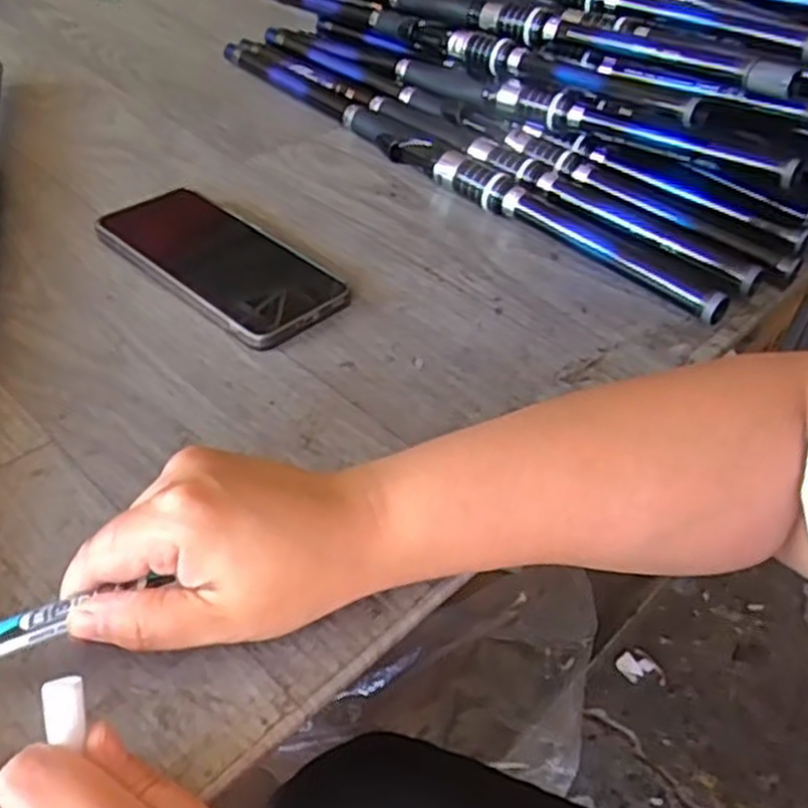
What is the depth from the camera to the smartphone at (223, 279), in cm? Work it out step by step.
Edges: (126, 206), (312, 326)
Actual span parallel to the image plane ≈ 13.6 cm
Span in pixels = sqrt((312 - 126)^2 + (326 - 206)^2) = 221 px
Focal length ≈ 800 px
Depth = focal length * actual span / span in pixels = 800 * 13.6 / 221 = 49.2 cm
